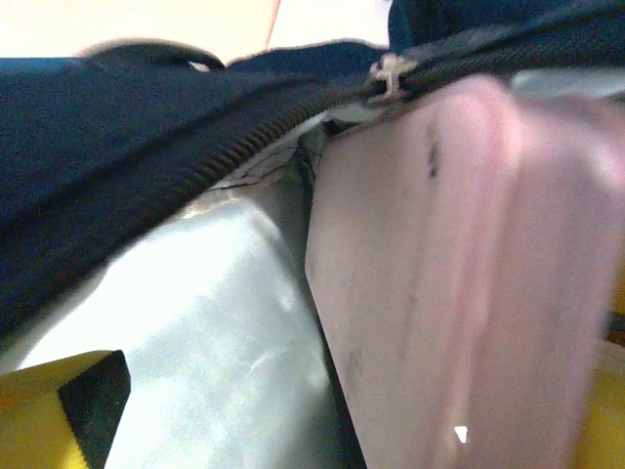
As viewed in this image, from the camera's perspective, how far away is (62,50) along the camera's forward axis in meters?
0.417

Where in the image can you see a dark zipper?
(244, 156)

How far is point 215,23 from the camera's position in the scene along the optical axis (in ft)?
1.455

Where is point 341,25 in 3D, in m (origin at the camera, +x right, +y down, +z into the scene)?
(0.027, -0.180, 0.330)

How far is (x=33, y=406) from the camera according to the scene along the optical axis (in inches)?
2.61

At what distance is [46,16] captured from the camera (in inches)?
14.83

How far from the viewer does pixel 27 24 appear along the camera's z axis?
0.380 meters

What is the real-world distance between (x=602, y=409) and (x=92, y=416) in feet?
0.325

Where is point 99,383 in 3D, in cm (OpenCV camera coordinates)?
(-4.6, 3.3, 8.3)

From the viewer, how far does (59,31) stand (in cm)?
39.6

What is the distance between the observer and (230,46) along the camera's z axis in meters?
0.483

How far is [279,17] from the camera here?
1.463ft
